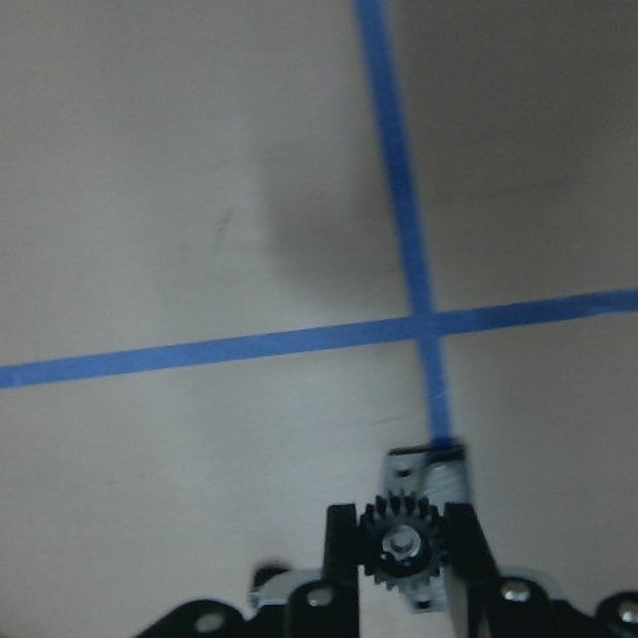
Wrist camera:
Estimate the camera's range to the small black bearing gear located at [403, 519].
Around 14.8 centimeters
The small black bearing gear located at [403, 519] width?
Around 1.8 centimeters
